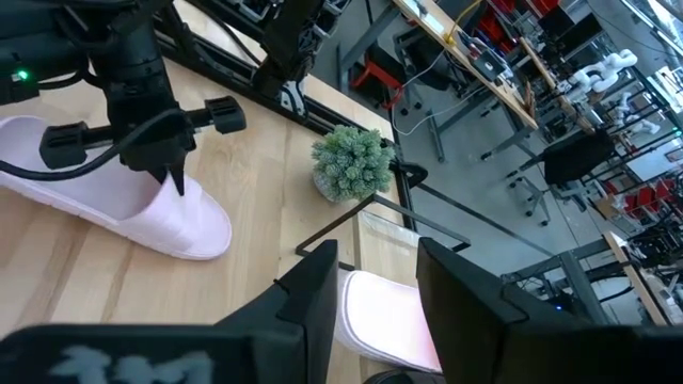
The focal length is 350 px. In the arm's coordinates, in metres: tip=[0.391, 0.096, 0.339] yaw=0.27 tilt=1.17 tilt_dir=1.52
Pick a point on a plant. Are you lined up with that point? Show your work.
Plant: at (351, 160)
Spot straight below the gripper: below the picture
Offset right in the picture ≈ 0.178 m
Offset up in the picture ≈ 0.339 m
Picture right, in the arm's axes = (cos(yaw), sin(yaw)) = (cos(0.27), sin(0.27)) = (0.964, 0.267)
Picture up, in the arm's axes = (-sin(yaw), cos(yaw)) = (-0.267, 0.964)
Move = offset right * picture right + offset up * picture up = 0.178 * (0.964, 0.267) + 0.339 * (-0.267, 0.964) = (0.081, 0.374) m
New position = tip + move = (0.391, 0.096) + (0.081, 0.374) = (0.472, 0.470) m
Distance to move = sqrt(0.081^2 + 0.374^2) = 0.383 m
Lined up (within 0.02 m)? 0.383 >= 0.02, so no
